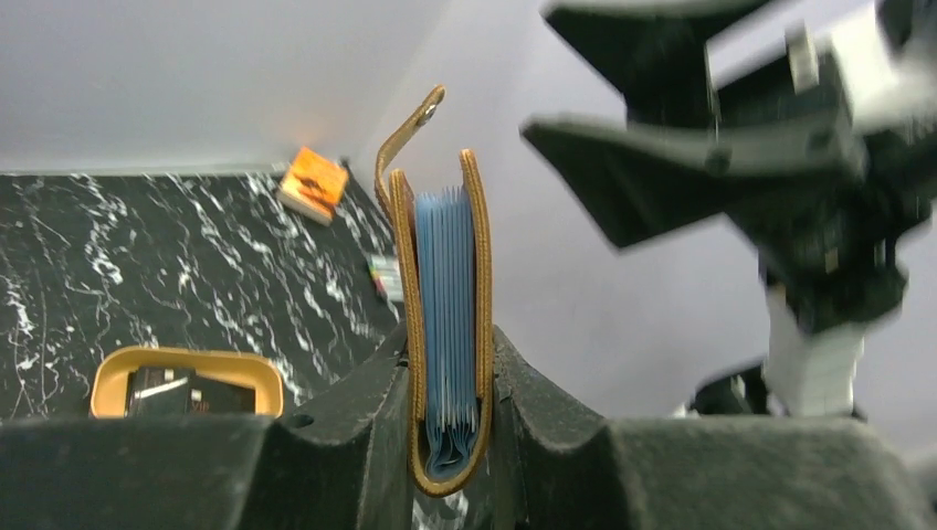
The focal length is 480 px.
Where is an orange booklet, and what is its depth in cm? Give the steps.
Pixel: (313, 182)
Edge pixels: (286, 171), (341, 200)
Span in pixels = √((341 - 286)² + (200 - 171)²) = 62 px
True span ≈ 11.6 cm
Distance = focal length · true span / span in pixels = 480 · 11.6 / 62 = 89.8 cm
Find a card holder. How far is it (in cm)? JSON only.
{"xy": [448, 276], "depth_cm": 10.7}
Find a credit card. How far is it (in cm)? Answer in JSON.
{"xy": [177, 390], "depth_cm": 53.4}
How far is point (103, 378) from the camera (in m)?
0.50
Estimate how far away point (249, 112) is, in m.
0.82
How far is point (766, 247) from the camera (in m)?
0.27
